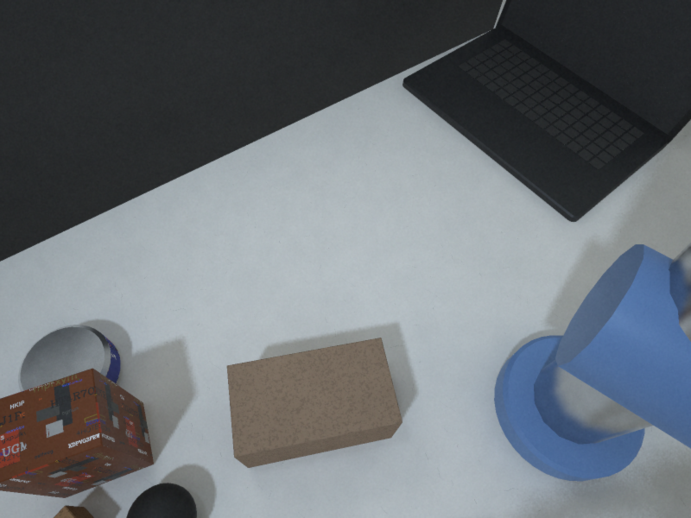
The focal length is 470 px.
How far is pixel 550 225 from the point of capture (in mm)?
600

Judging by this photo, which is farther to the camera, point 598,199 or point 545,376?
point 598,199

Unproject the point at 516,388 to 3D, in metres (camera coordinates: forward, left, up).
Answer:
(0.459, -0.168, -0.126)

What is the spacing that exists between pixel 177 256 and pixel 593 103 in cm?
63.0

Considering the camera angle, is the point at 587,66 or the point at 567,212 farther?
the point at 587,66

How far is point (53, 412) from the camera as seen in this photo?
35.1 centimetres

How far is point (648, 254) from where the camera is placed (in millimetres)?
308

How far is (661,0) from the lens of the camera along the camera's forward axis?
1.941ft

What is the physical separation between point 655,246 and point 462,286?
259mm

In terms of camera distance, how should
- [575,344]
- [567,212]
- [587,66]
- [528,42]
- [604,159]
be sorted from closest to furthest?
[575,344] → [567,212] → [604,159] → [587,66] → [528,42]

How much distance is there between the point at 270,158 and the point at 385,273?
0.754 feet

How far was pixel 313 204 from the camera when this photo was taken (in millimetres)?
603

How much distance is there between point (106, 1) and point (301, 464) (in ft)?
1.69

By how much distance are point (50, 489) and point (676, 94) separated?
835 mm

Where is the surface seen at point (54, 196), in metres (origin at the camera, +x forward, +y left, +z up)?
(0.631, 0.391, 0.084)

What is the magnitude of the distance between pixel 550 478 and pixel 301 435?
251 mm

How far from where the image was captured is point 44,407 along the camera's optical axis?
0.35m

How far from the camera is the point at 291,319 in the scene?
0.52m

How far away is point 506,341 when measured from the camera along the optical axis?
519 mm

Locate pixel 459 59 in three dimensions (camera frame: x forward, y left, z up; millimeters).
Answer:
(739, -179, 315)

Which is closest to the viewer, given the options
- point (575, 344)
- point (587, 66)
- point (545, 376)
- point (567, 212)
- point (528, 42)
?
point (575, 344)

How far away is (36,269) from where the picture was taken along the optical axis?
0.54m

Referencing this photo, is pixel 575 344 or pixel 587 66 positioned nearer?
pixel 575 344
